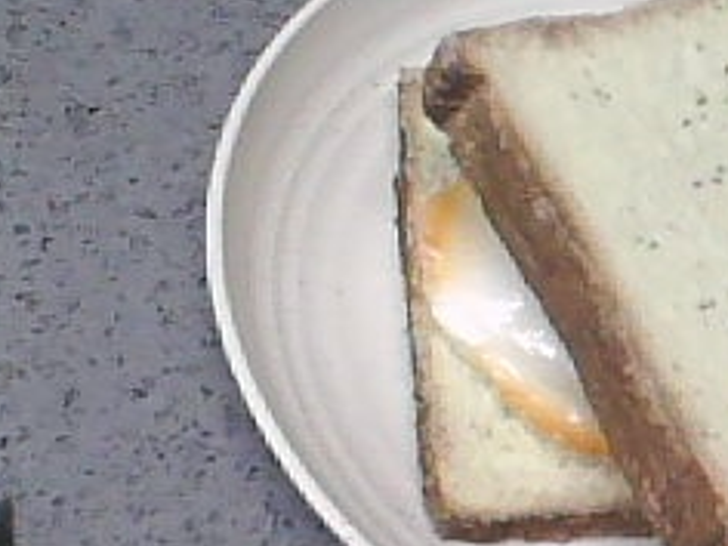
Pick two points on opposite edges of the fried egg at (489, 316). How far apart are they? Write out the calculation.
True size ≈ 5.8 cm
Edge pixels: (422, 202), (564, 444)
Apparent size = sqrt((564 - 422)^2 + (444 - 202)^2) = 281 px
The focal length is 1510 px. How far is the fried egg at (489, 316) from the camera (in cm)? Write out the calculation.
Distance = focal length * true size / apparent size = 1510 * 5.8 / 281 = 31.2 cm
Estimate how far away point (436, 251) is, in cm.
30.3
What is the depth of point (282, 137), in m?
0.326
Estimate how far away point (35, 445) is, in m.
0.292
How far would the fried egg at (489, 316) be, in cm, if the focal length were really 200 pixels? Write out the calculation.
Distance = focal length * true size / apparent size = 200 * 5.8 / 281 = 4.1 cm
